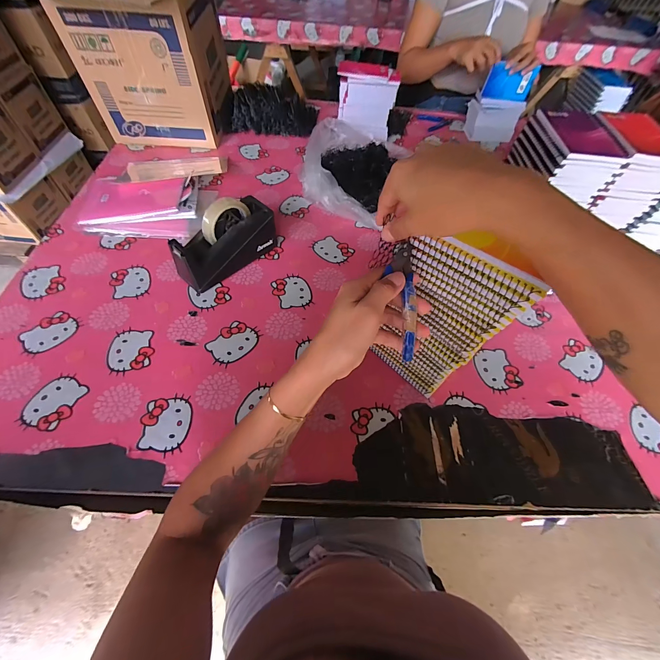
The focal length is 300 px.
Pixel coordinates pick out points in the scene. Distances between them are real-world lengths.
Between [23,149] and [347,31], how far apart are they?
1.829m

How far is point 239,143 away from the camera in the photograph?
0.908 meters

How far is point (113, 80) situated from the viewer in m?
0.748

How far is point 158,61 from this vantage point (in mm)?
719

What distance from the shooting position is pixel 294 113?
0.926 m

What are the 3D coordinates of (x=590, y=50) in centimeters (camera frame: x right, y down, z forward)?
(146.8, -157.9, 170.6)

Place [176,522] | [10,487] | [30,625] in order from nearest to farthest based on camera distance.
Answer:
[176,522] → [10,487] → [30,625]

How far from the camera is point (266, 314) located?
575 mm

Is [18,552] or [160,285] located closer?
[160,285]

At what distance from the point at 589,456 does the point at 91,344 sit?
0.839 m

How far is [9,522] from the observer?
3.546 feet

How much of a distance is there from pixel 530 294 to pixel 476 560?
1.291 metres

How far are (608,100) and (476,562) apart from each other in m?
1.558

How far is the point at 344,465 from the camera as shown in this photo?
0.441m

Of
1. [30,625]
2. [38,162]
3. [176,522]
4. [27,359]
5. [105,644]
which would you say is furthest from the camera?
[38,162]

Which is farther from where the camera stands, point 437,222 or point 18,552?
point 18,552

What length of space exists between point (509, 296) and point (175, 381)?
48.7 cm

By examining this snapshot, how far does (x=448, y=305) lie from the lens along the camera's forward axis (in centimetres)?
34.9

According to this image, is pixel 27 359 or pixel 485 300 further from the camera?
pixel 27 359

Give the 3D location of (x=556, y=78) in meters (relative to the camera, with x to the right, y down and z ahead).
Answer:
(1.412, -1.568, 1.887)

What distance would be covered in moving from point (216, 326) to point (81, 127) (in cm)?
247.2

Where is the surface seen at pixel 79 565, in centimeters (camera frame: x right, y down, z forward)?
(-84.6, 79.5, 102.0)

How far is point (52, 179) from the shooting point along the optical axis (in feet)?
5.893
